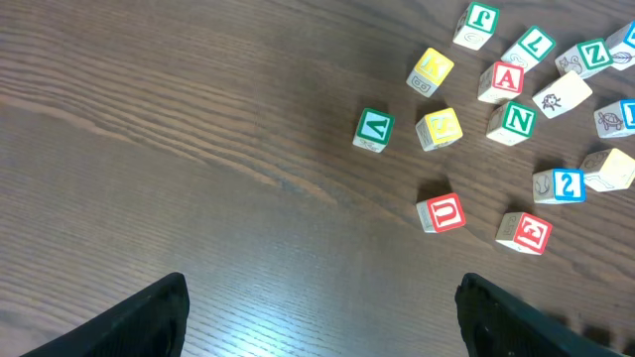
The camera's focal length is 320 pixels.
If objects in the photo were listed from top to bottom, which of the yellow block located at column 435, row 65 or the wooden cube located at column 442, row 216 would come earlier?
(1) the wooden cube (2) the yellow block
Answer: (2) the yellow block
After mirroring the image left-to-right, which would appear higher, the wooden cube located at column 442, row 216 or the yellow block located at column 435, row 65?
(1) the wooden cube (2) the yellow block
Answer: (2) the yellow block
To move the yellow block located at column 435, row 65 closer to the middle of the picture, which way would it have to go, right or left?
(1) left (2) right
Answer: (1) left
